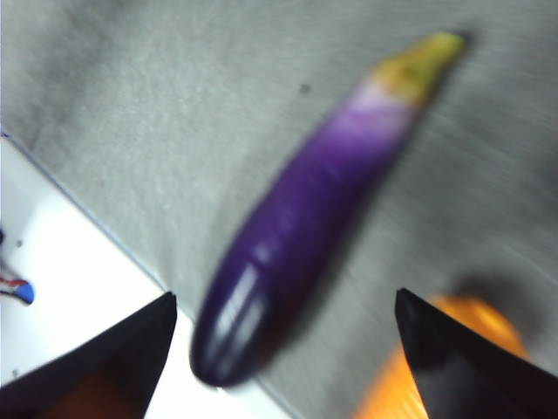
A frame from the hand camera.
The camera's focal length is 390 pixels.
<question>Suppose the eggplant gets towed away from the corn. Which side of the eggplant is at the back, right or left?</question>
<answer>right</answer>
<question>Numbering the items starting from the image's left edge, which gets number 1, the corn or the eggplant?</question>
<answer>the eggplant</answer>
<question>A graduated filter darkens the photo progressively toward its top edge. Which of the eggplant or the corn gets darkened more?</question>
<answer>the eggplant</answer>
